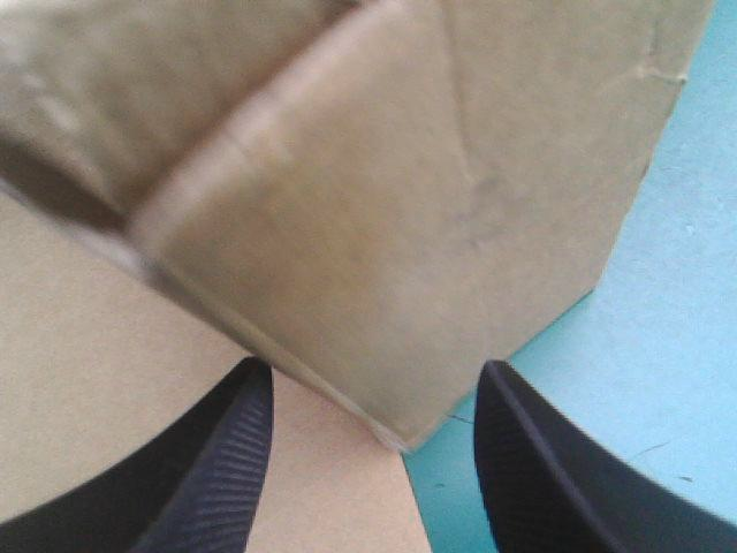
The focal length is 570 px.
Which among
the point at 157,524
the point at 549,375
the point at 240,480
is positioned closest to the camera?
the point at 157,524

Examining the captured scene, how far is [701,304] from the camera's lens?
22.1 centimetres

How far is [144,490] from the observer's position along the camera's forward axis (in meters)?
0.071

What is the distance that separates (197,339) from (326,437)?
2.90 inches

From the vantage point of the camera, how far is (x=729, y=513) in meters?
0.192

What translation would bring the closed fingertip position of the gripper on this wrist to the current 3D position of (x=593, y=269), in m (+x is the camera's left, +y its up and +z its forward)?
(-0.077, 0.026, 0.075)

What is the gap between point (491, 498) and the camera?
0.352 feet

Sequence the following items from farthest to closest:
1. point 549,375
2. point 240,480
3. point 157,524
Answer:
point 549,375 → point 240,480 → point 157,524

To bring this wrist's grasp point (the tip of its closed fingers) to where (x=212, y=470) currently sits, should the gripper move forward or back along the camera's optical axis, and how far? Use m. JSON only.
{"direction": "back", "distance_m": 0.041}

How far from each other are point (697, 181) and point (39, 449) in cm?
29.9

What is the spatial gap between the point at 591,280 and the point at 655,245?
0.046 metres

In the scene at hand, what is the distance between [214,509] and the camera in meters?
0.083

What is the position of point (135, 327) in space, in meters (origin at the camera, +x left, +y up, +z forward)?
(0.105, -0.035, 0.259)

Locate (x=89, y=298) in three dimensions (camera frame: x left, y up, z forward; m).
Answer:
(0.131, -0.023, 0.270)

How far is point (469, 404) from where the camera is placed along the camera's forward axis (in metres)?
0.220

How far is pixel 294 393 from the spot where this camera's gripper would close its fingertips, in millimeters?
120

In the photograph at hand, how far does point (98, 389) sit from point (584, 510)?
9.19 inches

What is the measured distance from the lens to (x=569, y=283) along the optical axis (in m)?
0.191

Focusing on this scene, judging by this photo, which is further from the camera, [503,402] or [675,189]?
[675,189]

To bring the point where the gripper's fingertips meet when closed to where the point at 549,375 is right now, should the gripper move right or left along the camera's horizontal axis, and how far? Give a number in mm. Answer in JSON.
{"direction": "right", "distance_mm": 69}

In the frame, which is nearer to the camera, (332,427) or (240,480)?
(240,480)

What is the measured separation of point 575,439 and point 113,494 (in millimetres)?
65

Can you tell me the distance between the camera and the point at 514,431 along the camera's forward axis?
0.311 feet

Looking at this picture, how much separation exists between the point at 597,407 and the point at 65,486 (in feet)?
0.705

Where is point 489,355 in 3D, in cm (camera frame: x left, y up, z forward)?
(-4.1, -3.5, 18.9)

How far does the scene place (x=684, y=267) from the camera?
22.7cm
